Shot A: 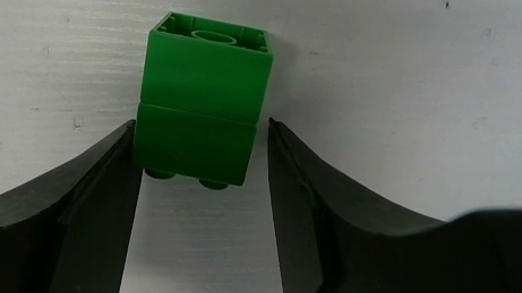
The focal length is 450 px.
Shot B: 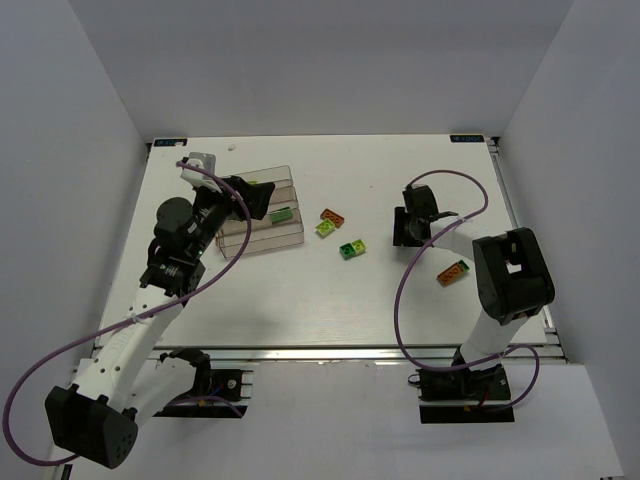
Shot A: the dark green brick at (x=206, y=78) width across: 31 mm.
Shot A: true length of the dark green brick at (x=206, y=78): 49 mm.
